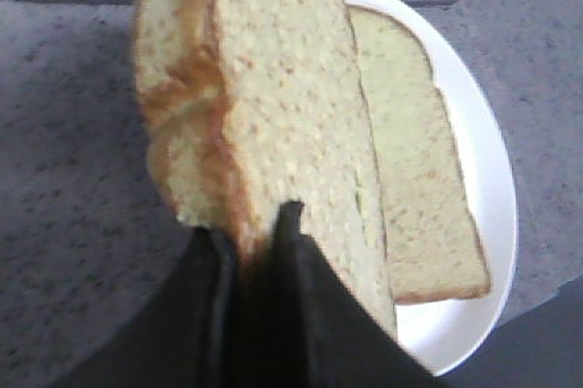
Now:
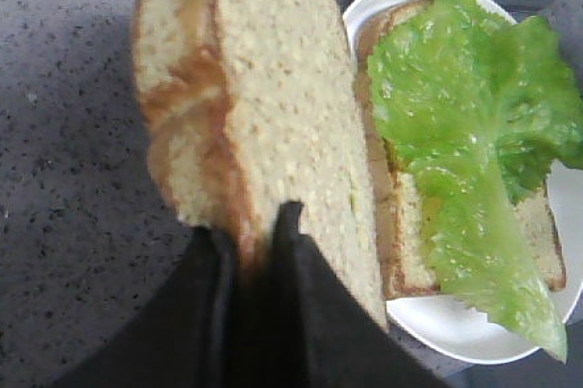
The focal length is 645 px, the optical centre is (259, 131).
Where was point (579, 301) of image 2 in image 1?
[508, 302]
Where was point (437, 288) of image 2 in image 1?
hidden
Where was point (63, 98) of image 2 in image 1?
out of view
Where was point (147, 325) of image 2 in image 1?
on the gripper
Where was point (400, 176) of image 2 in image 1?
hidden
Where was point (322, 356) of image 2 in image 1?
on the gripper
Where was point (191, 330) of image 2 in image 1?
on the gripper
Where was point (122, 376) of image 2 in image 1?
on the gripper
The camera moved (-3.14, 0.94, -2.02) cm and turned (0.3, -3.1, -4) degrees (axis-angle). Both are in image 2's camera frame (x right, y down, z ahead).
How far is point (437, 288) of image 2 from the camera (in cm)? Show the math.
In image 1: hidden, so can't triangulate
Estimated depth ≈ 27.7 cm
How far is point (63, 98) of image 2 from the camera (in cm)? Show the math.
In image 1: out of view, so can't triangulate
Estimated depth ≈ 23.1 cm
